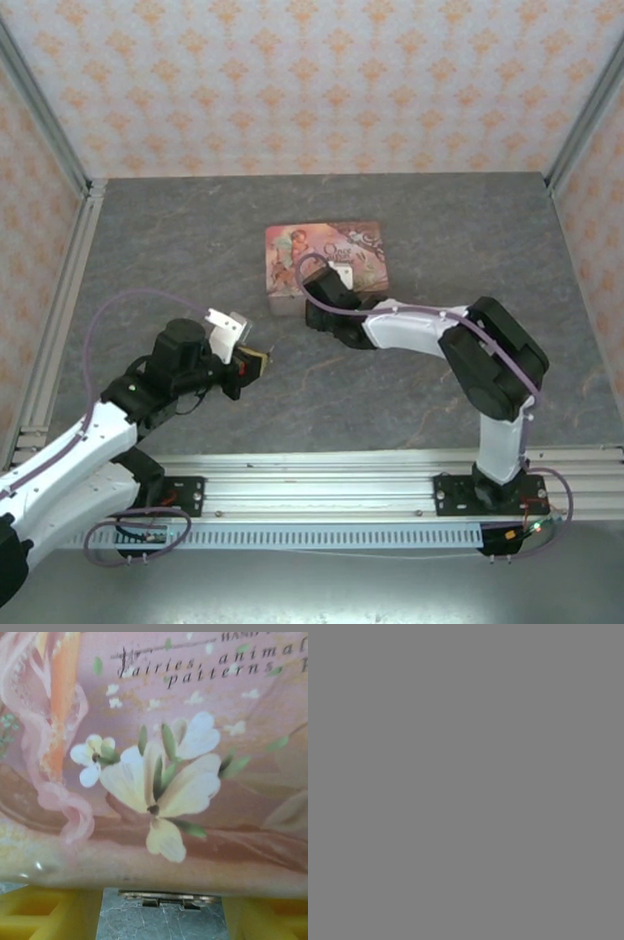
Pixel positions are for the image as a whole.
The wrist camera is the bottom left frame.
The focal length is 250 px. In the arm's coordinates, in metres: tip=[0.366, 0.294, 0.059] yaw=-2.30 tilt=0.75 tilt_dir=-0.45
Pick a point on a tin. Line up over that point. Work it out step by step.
Tin: at (178, 760)
Where the gripper would land: (162, 878)
Offset right in the image: about 0.016 m
Offset up in the image: about 0.029 m
Image right, in the arm's axes = (cos(yaw), sin(yaw)) = (cos(-2.30), sin(-2.30)) = (-0.666, -0.746)
Image up, in the arm's axes = (-sin(yaw), cos(yaw)) = (0.746, -0.666)
Move = offset right * image right + offset up * image up = 0.016 * (-0.666, -0.746) + 0.029 * (0.746, -0.666) = (0.011, -0.031) m
Target = tip + move = (0.366, 0.294) + (0.011, -0.031) = (0.377, 0.263) m
Distance to move = sqrt(0.011^2 + (-0.031)^2) = 0.033 m
Lined up already (within 0.02 m)? 0.033 >= 0.02, so no
